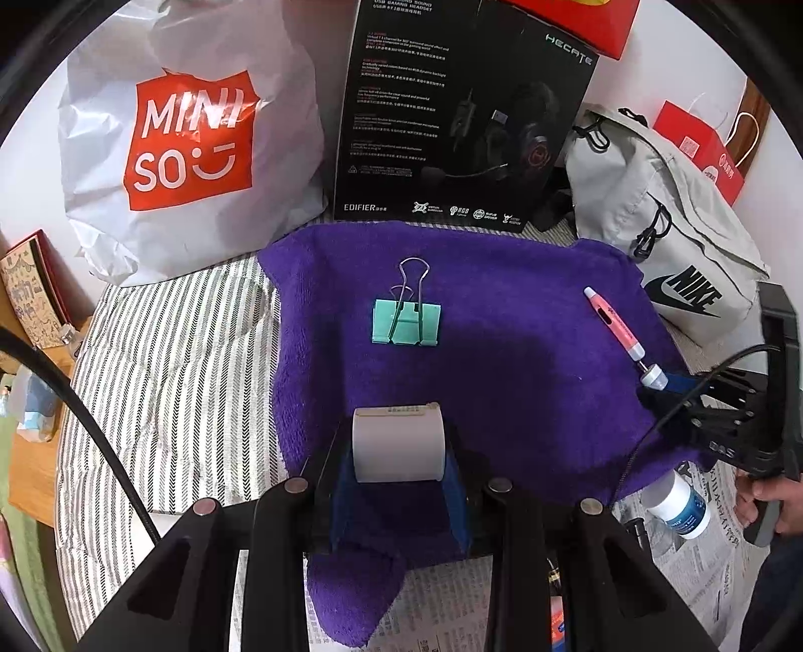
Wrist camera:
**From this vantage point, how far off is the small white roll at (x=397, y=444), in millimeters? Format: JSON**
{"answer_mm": 96}

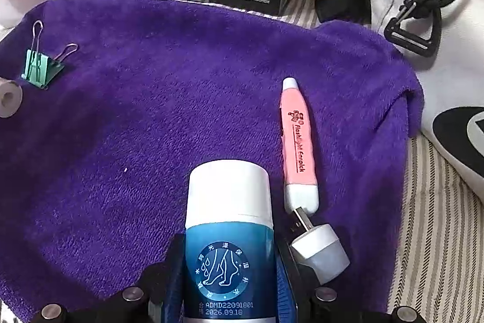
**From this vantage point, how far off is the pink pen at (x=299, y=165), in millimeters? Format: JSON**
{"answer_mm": 133}

